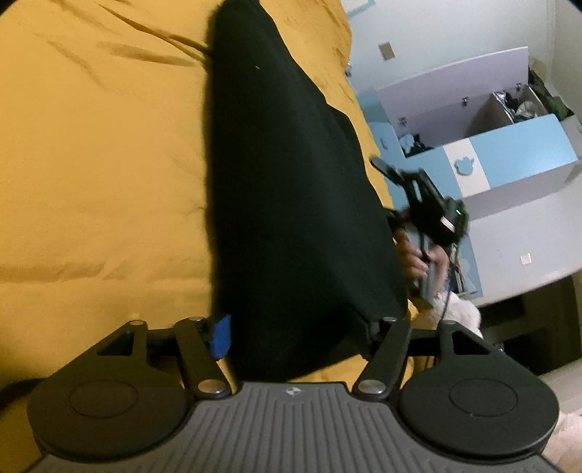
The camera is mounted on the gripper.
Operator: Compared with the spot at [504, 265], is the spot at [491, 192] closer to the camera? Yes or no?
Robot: Yes.
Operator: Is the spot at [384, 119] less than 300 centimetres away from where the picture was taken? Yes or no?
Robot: Yes.
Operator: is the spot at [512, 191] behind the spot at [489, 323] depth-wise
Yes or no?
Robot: No.
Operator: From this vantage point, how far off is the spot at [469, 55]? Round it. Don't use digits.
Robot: One hundred forty-nine centimetres.
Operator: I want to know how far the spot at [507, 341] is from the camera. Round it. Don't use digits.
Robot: Two hundred sixty-nine centimetres.
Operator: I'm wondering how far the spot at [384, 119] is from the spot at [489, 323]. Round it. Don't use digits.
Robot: Three hundred nine centimetres.
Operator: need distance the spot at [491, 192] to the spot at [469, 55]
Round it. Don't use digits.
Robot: One hundred twenty-four centimetres.
